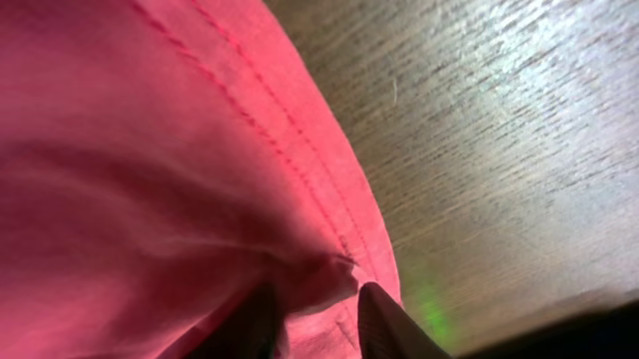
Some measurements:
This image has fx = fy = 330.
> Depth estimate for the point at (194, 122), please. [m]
0.065 meters.
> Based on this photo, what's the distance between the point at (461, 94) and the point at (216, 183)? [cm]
Estimated: 5.9 centimeters.
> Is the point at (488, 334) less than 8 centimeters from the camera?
no
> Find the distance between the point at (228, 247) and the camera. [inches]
Estimated at 3.4 inches.
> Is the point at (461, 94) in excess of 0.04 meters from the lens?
yes
